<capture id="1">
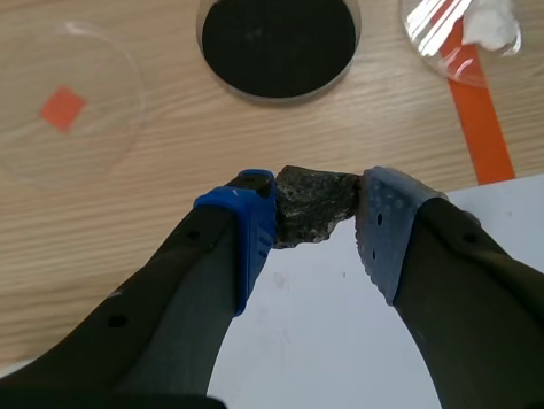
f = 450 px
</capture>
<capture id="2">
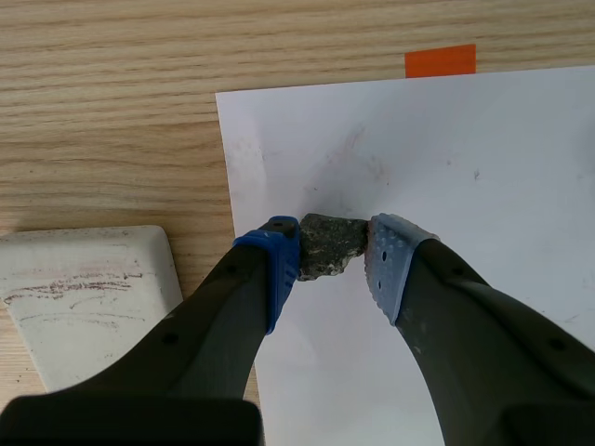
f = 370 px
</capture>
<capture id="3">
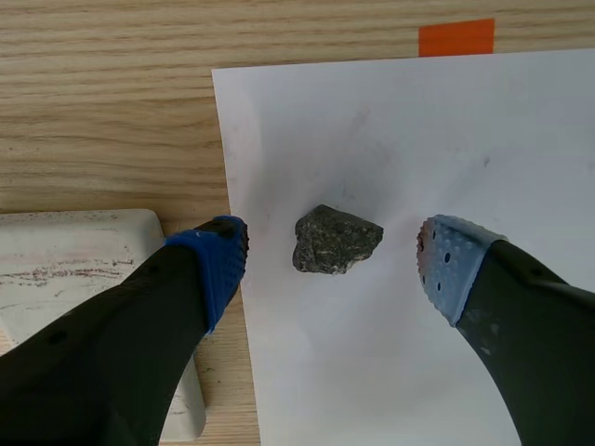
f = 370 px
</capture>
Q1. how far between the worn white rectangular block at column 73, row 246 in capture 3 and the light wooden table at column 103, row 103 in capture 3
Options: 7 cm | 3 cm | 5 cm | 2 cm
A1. 5 cm

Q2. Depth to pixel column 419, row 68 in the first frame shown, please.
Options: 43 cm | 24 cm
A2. 24 cm

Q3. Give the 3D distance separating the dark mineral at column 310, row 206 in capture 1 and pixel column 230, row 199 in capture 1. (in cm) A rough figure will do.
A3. 3 cm

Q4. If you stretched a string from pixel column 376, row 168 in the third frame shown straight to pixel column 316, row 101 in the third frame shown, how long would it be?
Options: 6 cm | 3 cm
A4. 3 cm

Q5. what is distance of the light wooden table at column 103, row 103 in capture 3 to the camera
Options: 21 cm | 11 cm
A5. 11 cm

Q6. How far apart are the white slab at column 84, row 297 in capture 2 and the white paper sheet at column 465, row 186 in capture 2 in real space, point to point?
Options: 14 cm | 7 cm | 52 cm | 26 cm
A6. 14 cm

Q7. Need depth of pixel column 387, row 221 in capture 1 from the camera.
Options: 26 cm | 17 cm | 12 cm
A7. 12 cm

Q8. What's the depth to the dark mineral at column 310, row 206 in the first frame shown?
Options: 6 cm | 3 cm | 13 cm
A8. 13 cm

